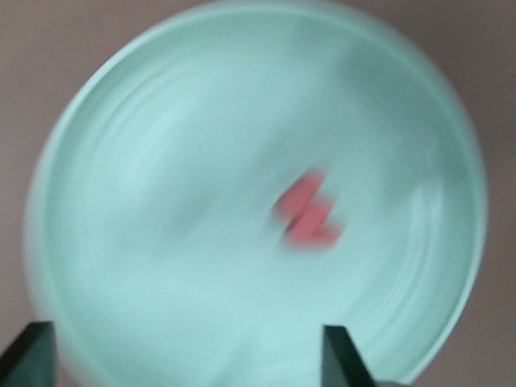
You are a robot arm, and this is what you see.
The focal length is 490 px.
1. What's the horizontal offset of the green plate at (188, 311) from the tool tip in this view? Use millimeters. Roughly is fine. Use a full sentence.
Laterally, the green plate lies away from the gripper tips by 5mm left.
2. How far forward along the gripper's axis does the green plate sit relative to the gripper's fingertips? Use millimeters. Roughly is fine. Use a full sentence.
To be level with the green plate, the gripper must still advance 68mm.
